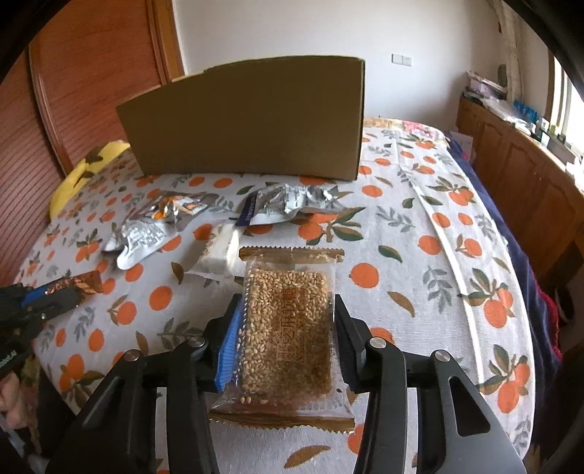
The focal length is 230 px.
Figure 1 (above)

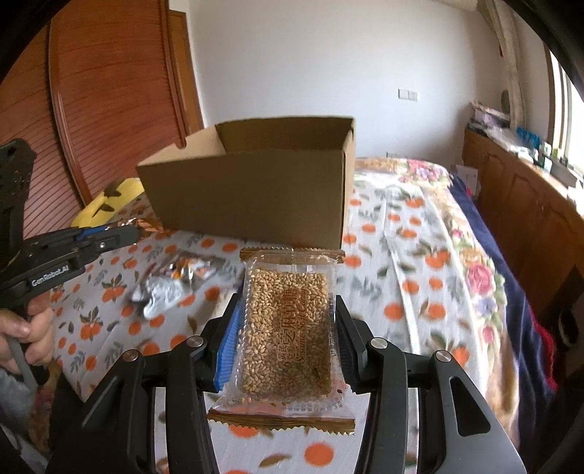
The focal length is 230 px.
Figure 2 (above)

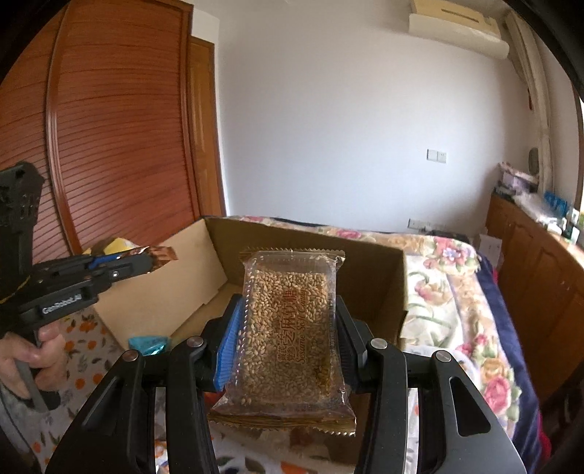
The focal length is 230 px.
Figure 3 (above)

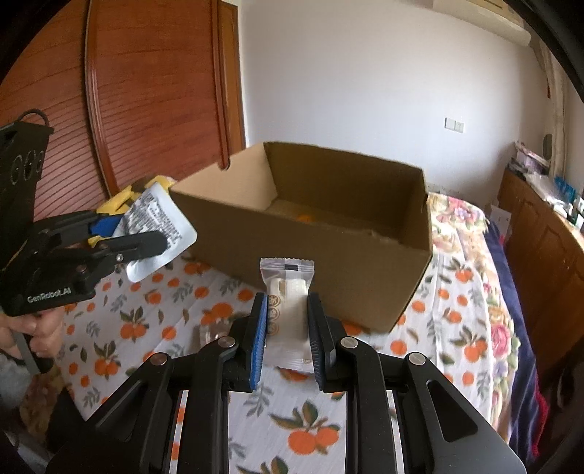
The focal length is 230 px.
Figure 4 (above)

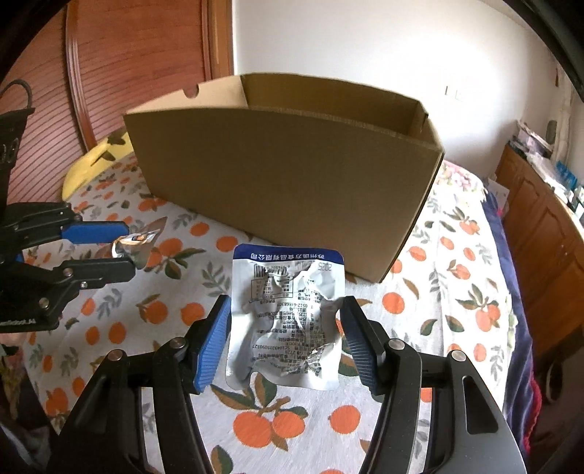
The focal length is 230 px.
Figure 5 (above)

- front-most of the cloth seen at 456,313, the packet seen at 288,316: The packet.
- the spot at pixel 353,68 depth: 131.9 centimetres.
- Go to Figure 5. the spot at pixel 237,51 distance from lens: 151.5 centimetres.
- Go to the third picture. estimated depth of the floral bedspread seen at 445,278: 75.1 centimetres.
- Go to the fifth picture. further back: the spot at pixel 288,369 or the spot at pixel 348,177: The spot at pixel 348,177.
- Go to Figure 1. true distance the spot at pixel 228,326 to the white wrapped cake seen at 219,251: 7.1 centimetres.
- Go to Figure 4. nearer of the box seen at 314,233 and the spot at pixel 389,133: The box seen at 314,233.
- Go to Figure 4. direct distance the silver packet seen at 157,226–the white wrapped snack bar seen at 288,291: 10.9 centimetres.
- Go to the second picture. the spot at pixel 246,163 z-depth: 22.0 centimetres.
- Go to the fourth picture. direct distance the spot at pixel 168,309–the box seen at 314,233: 21.3 centimetres.
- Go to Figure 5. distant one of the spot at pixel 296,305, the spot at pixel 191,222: The spot at pixel 191,222.
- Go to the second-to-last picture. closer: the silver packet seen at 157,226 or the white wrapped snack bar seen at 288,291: The white wrapped snack bar.
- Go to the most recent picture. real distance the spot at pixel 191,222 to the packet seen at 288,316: 17.1 centimetres.
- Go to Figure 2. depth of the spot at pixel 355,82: 144.8 centimetres.
